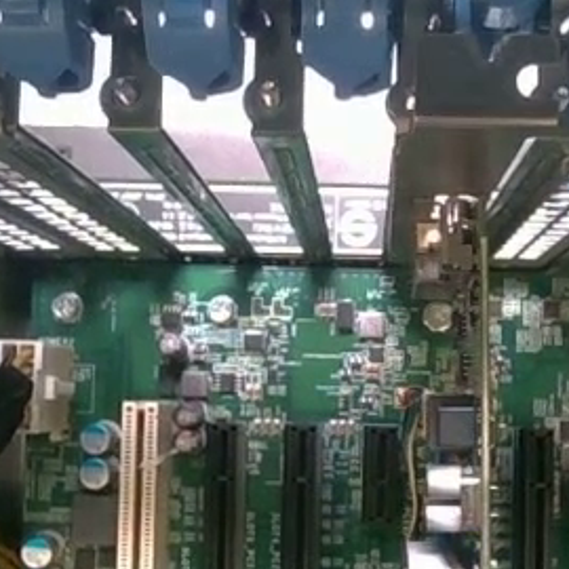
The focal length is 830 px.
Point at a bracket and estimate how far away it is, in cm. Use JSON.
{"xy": [492, 89], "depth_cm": 11.5}
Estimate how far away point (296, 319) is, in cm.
22.6
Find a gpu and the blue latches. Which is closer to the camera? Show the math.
Gpu: at (443, 494), depth ≈ 15.1 cm
Blue latches: at (194, 22), depth ≈ 10.3 cm
Comparison: 10.3 < 15.1
Closer: blue latches
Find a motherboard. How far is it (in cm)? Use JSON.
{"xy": [277, 346], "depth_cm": 22.5}
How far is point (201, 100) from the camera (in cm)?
11.3
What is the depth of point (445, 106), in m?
0.116
